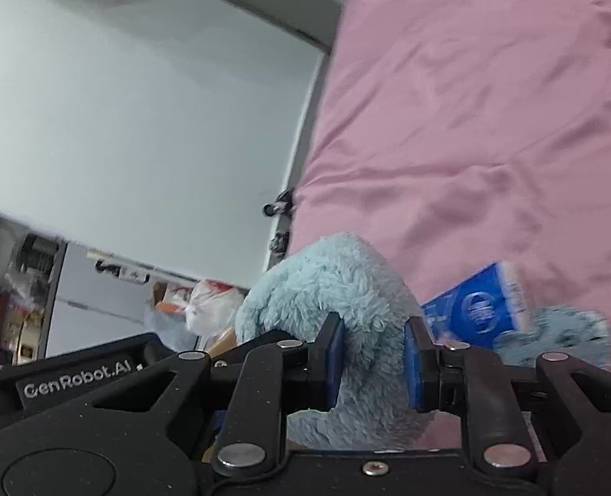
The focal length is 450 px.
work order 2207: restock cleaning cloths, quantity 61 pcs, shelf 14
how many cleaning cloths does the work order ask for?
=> 61 pcs
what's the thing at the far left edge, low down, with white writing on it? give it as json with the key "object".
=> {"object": "black gripper arm"}
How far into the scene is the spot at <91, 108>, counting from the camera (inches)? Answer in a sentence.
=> The spot at <91, 108> lies at roughly 47.1 inches from the camera.
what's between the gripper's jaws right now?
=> a fluffy light blue cloth
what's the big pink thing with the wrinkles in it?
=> it's a pink cloth spread over a surface.
